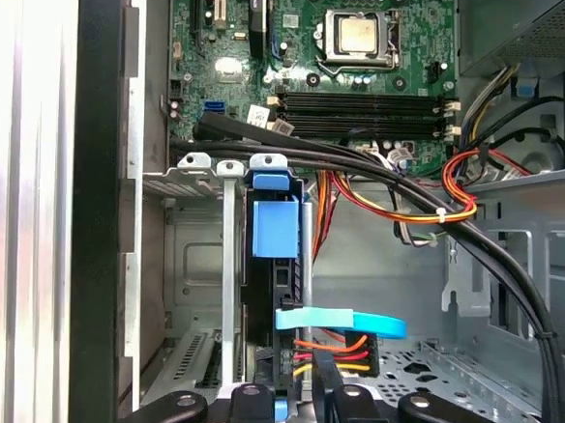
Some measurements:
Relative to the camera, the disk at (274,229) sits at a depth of 17.7 centimetres.
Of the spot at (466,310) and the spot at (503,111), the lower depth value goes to the spot at (466,310).
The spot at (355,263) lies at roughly 34.0 centimetres from the camera.
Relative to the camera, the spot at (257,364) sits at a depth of 17.8 centimetres.
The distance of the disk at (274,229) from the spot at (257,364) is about 6.4 centimetres.
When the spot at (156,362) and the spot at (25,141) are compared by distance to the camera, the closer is the spot at (156,362).
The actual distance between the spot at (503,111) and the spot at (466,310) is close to 18.4 centimetres.
